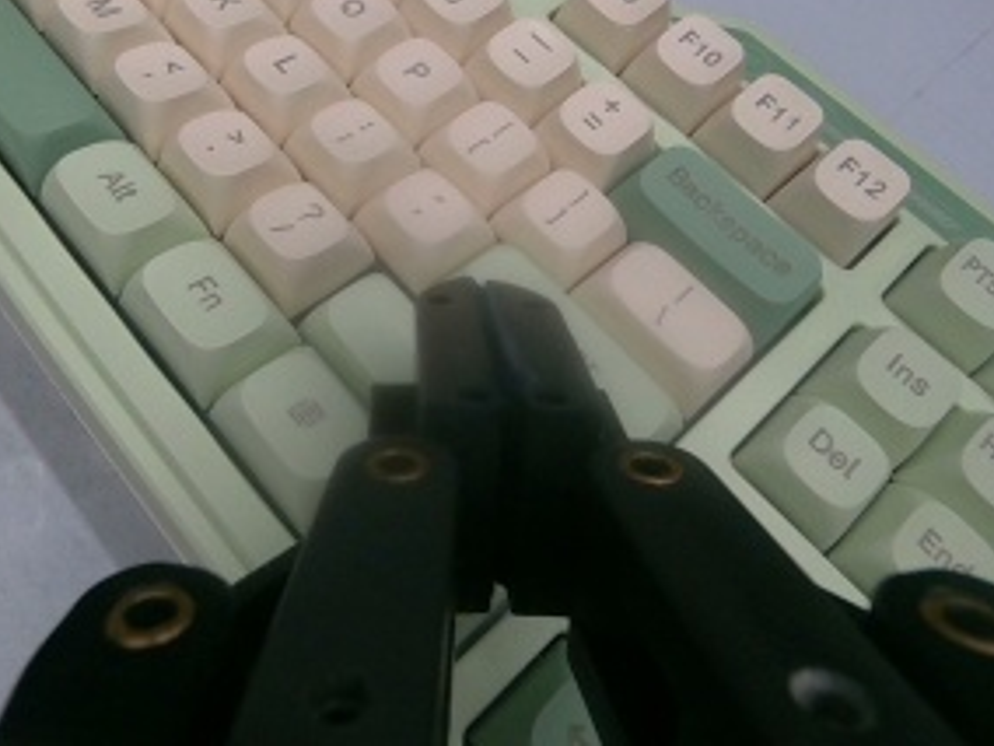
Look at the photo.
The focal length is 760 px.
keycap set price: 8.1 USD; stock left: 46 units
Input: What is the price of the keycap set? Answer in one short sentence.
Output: The keycap set costs 8.1 USD.
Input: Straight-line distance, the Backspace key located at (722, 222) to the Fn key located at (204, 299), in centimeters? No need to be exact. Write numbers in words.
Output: eight centimetres
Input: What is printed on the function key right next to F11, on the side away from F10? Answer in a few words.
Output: The marking F12
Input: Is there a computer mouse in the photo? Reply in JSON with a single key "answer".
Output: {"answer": "no"}
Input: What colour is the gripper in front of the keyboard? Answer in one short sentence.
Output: The gripper is black.
